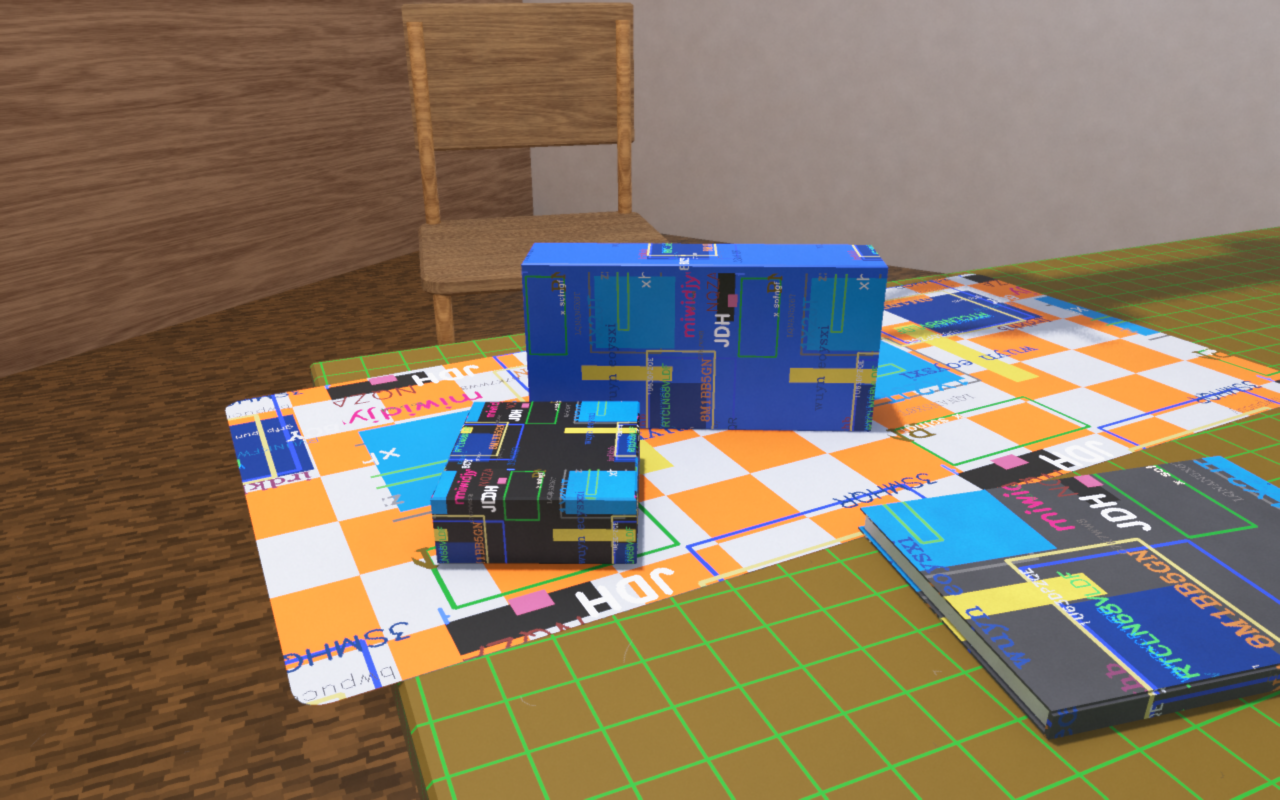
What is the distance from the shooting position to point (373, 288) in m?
2.977

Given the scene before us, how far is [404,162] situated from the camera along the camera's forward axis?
10.725ft

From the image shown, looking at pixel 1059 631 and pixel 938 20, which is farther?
pixel 938 20

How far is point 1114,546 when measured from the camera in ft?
1.126

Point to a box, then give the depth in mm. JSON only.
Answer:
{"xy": [708, 332], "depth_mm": 439}

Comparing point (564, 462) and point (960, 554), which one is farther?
point (564, 462)

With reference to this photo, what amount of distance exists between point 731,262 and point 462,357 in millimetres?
199

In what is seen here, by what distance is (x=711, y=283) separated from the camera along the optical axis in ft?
1.409

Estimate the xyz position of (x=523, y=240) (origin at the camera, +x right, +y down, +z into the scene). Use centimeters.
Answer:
(-20.9, -28.6, 165.5)

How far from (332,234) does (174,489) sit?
149.3 centimetres

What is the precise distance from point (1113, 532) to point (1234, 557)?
0.131 feet

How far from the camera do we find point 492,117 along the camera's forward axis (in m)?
1.737

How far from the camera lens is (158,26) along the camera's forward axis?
8.003 ft

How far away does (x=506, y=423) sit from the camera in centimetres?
39.9

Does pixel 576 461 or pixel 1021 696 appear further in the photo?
pixel 576 461

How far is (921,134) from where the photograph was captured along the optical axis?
299.1 cm

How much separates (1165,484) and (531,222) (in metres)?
1.513

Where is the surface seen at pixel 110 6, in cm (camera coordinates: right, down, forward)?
(-133.6, -99.3, 232.8)
